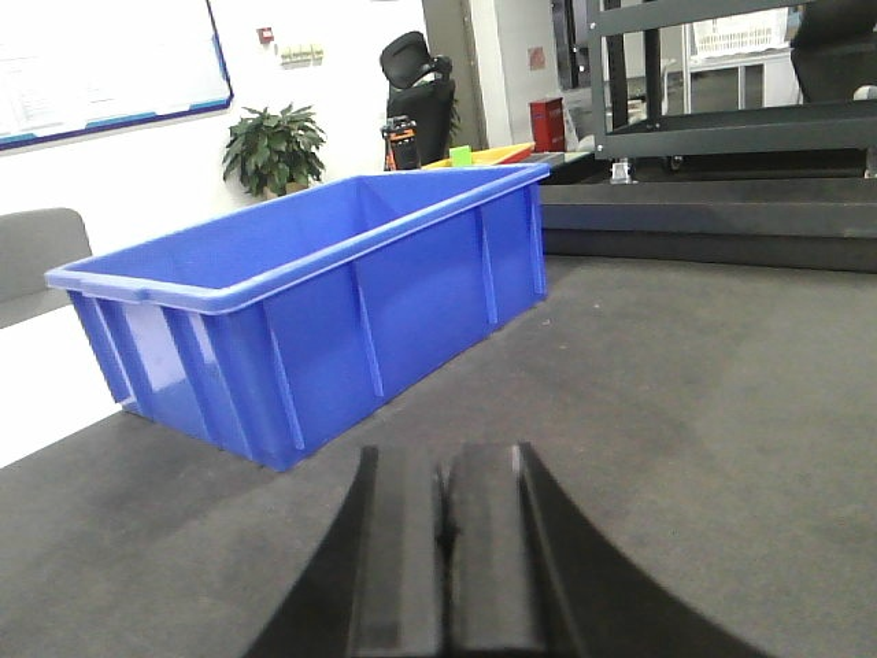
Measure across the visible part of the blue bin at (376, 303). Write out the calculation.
Real span ≈ 52.1 cm
Edges: (110, 388), (540, 252)
Span in the image = √((540 - 110)² + (388 - 252)²) = 451 px
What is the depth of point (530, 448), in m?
0.115
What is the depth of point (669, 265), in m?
0.904
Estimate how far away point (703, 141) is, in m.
1.501
